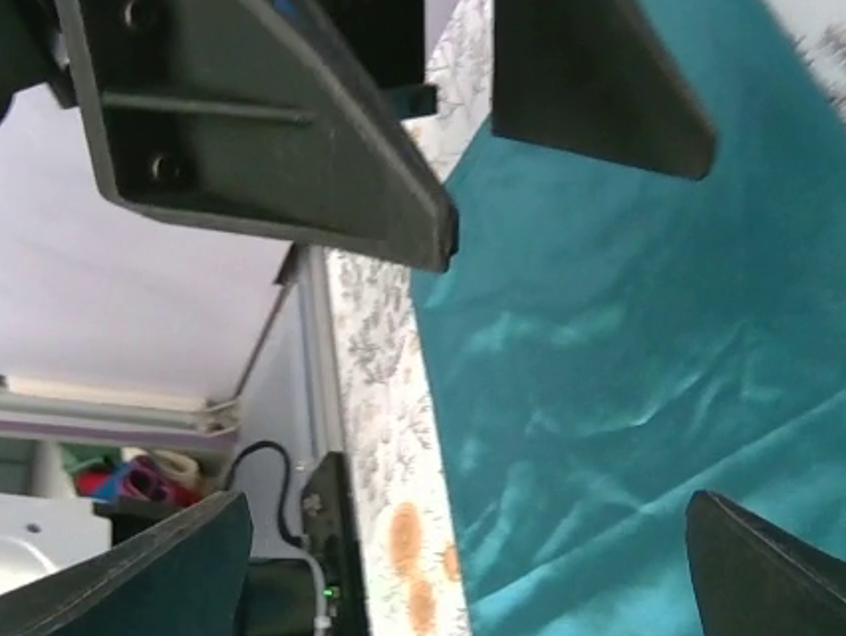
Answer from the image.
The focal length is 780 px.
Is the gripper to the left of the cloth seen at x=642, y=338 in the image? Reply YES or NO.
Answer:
YES
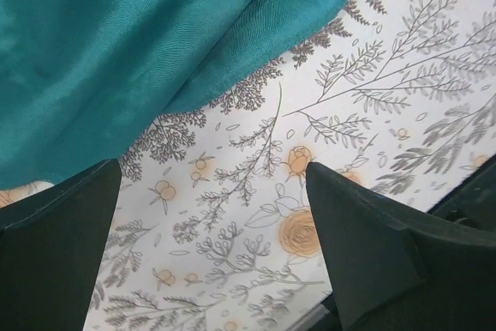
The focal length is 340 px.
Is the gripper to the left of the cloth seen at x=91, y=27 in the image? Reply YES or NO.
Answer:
NO
